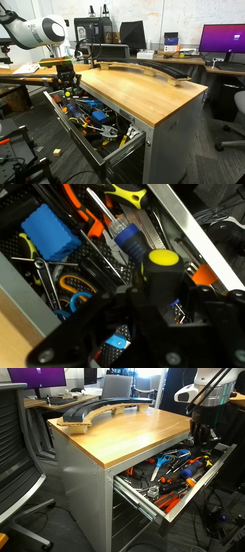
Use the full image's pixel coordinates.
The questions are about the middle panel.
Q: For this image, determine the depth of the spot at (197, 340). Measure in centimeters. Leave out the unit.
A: 8.3
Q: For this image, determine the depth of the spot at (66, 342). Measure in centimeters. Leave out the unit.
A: 8.3
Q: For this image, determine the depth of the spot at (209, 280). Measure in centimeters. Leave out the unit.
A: 27.7
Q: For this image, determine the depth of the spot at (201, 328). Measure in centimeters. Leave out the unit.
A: 9.0
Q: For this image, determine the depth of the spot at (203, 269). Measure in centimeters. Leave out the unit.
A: 27.7
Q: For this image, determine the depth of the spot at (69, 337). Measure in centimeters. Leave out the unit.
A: 8.6
